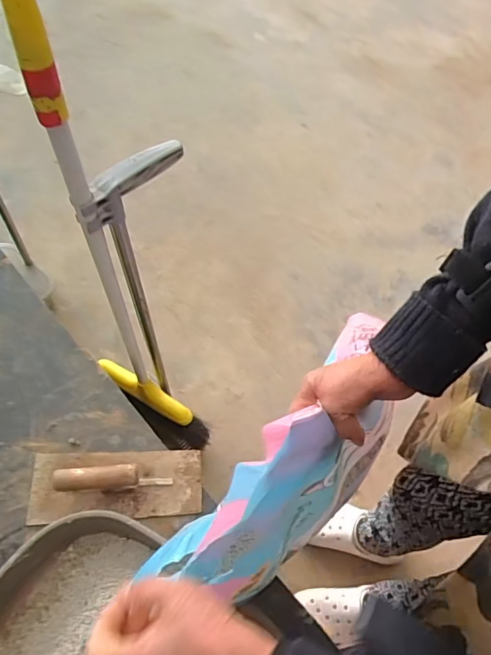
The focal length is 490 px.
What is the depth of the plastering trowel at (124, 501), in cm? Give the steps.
Endpoints: (29, 490), (202, 484)
Actual size ≈ 23.8 cm
Size in the image = sqrt((202 - 29)^2 + (490 - 484)^2) = 173 px
Depth = focal length * actual size / size in the image = 490 * 23.8 / 173 = 67.4 cm
